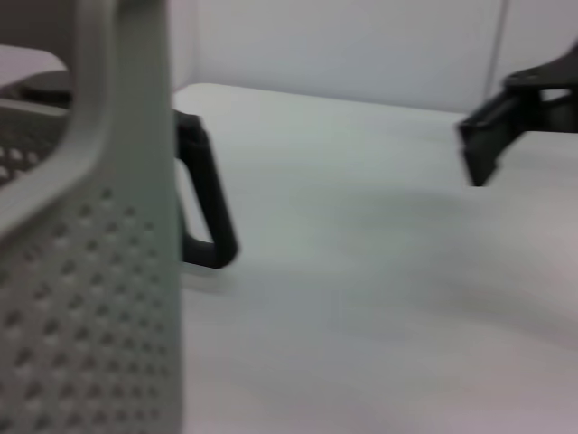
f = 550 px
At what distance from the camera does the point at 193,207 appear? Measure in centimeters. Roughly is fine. 43
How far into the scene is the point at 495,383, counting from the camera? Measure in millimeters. 283
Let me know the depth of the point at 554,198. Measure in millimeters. 475
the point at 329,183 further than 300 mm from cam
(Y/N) Y
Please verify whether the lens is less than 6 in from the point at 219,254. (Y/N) N
